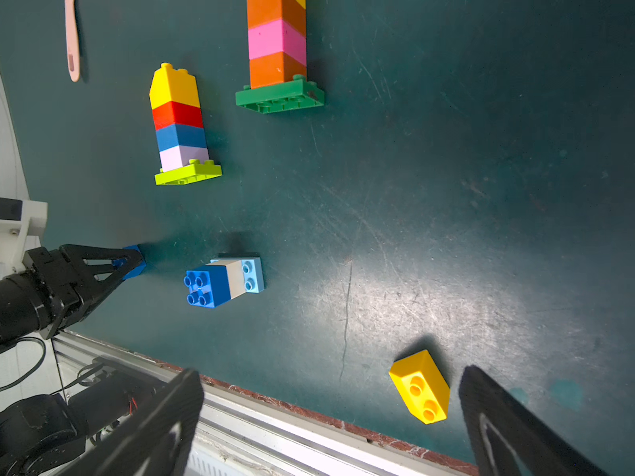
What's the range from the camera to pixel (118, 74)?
around 34.6 centimetres
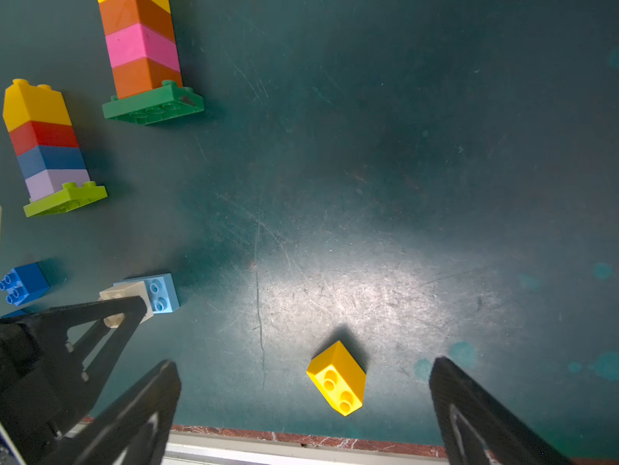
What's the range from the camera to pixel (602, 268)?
around 15.2 centimetres
